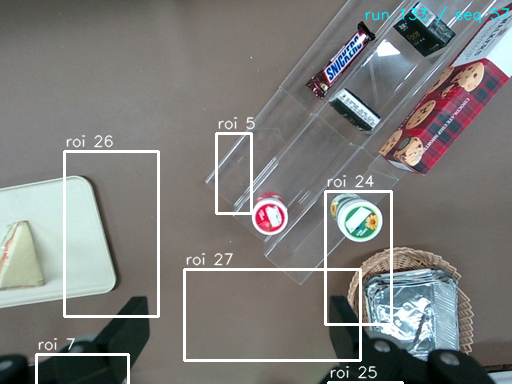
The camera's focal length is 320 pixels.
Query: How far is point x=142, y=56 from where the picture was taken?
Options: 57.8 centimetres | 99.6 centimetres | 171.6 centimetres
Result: 57.8 centimetres
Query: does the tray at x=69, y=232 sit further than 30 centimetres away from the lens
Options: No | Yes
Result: Yes
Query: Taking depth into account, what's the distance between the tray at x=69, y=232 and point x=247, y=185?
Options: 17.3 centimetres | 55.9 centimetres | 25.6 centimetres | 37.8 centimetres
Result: 37.8 centimetres
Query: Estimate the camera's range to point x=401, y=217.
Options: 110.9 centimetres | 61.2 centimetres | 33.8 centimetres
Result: 61.2 centimetres
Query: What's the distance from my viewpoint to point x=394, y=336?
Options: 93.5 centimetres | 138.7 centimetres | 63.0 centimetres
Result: 63.0 centimetres
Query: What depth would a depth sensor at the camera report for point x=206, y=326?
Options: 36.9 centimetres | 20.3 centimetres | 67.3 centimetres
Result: 67.3 centimetres
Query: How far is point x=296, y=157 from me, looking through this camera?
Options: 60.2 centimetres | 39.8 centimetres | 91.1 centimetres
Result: 60.2 centimetres
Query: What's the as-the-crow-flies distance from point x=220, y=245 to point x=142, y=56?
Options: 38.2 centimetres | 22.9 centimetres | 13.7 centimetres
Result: 38.2 centimetres
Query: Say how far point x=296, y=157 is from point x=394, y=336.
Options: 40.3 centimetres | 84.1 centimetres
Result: 40.3 centimetres
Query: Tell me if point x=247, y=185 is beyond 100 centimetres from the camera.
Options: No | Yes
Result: No
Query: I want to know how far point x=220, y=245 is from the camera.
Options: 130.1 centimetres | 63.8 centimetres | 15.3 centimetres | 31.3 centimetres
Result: 63.8 centimetres
